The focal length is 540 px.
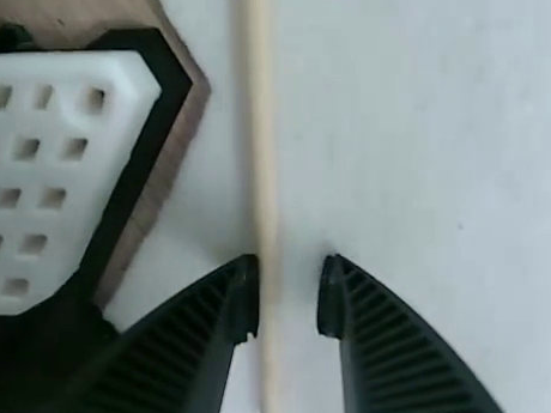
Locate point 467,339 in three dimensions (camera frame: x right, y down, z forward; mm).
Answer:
(45, 31, 129)

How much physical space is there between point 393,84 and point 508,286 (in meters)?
0.053

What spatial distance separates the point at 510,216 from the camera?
4.67 inches

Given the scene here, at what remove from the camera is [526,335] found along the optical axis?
0.418 ft

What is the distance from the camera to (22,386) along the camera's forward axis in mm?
140

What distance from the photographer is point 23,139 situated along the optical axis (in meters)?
0.103

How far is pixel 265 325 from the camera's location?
0.437ft

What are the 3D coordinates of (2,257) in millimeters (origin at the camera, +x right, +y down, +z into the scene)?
(-55, 10, 111)

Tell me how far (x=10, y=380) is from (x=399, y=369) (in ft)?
0.334

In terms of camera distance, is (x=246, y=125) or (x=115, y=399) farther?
(x=246, y=125)

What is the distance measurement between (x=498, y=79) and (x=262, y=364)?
8.6 cm

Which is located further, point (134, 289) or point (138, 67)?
point (134, 289)

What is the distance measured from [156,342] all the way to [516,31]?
92 mm

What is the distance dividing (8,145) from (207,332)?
2.04 inches

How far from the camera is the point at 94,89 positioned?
10.1 cm

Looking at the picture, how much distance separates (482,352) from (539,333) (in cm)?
1.4

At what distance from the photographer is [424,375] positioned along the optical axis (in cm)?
9.2

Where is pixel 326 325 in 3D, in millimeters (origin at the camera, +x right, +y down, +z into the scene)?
(11, 25, 117)

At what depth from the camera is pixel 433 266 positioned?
124mm

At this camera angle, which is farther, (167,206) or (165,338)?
(167,206)

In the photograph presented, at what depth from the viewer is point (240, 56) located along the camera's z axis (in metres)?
0.113
